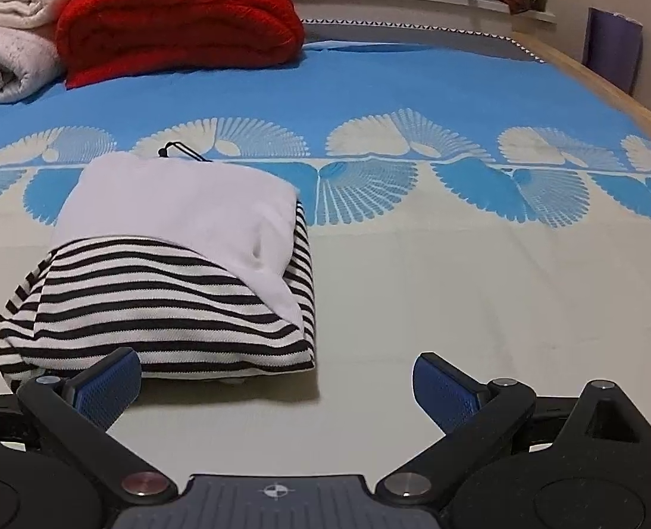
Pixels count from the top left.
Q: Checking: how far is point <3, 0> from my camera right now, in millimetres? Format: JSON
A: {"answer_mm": 753}
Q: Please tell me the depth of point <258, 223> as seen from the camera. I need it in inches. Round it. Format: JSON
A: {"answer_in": 16}
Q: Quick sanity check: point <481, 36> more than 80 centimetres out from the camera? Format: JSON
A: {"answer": true}
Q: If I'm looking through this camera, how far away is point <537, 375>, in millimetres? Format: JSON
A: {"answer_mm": 359}
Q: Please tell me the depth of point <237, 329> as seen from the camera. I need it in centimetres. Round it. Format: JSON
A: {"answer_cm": 31}
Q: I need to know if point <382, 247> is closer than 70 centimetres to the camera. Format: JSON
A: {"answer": true}
